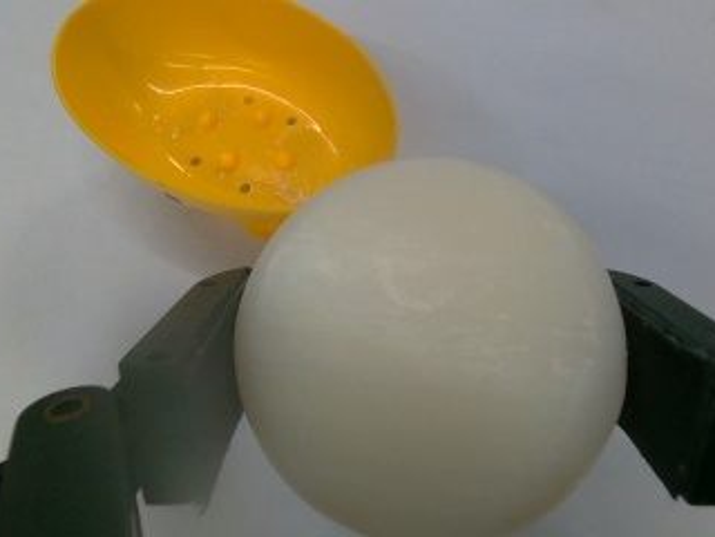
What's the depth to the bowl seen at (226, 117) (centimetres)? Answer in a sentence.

From the lens, the bowl seen at (226, 117) is about 18.9 centimetres away.

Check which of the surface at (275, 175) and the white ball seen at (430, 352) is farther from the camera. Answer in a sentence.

In this photo, of the surface at (275, 175) and the white ball seen at (430, 352), the more distant one is the surface at (275, 175).

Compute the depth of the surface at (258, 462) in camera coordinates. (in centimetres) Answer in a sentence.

The distance from the camera to the surface at (258, 462) is 16.9 centimetres.

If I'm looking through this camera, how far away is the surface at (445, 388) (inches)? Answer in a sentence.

The surface at (445, 388) sits 2.7 inches from the camera.

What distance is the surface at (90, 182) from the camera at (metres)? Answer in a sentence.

The z-distance from the camera to the surface at (90, 182) is 0.216 metres.

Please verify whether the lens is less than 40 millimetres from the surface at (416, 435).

nope

